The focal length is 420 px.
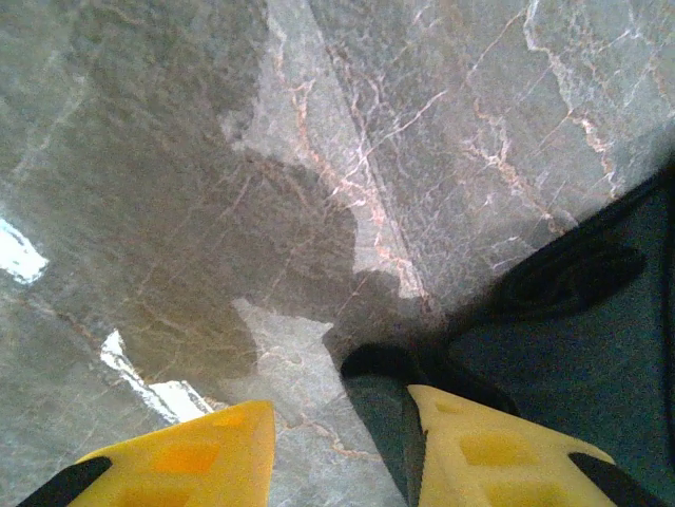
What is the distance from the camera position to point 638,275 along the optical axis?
0.122m

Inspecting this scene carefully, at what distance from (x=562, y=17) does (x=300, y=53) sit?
58 mm

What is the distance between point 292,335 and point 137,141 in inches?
2.13

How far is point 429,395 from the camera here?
0.267ft

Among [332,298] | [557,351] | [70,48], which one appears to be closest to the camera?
[70,48]

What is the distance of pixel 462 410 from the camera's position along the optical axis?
0.077 meters

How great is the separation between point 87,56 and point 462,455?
0.086 meters

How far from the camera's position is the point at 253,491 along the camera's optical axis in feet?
0.243

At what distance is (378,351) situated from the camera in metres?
0.111

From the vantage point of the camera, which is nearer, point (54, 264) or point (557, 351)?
point (54, 264)

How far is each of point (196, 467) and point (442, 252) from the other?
7.1 centimetres

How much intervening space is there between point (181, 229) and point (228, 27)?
37 millimetres

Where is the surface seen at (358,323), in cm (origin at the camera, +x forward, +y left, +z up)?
(10.5, -0.6, -1.7)

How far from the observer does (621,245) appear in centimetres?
11.8

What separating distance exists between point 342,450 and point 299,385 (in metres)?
0.032

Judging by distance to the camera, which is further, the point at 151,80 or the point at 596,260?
the point at 596,260

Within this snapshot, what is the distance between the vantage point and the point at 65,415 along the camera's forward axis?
9.0 cm

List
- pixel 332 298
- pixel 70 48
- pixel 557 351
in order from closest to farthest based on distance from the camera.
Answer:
pixel 70 48, pixel 332 298, pixel 557 351

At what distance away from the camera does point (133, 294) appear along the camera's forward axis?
8.3cm

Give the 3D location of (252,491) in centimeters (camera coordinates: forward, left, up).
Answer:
(7.3, 1.4, -4.2)

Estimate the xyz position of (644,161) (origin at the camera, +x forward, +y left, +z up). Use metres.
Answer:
(0.113, -0.086, 0.026)

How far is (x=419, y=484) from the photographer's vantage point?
7.4cm

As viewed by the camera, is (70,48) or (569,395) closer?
(70,48)
